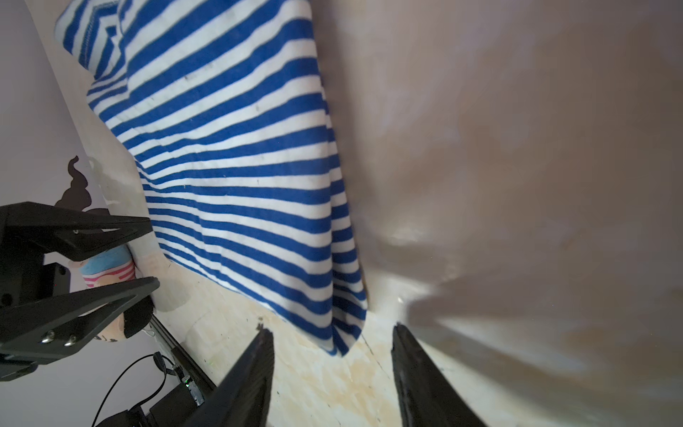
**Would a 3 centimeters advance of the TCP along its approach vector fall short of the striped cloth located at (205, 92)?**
yes

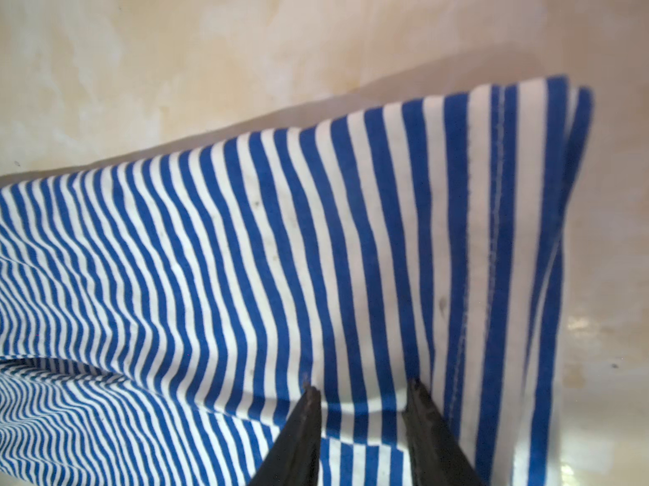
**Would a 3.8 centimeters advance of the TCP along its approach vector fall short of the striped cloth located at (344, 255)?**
no

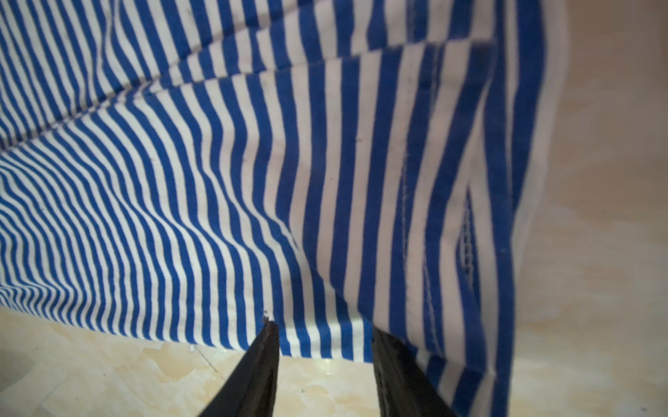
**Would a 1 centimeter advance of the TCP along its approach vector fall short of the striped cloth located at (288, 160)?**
yes

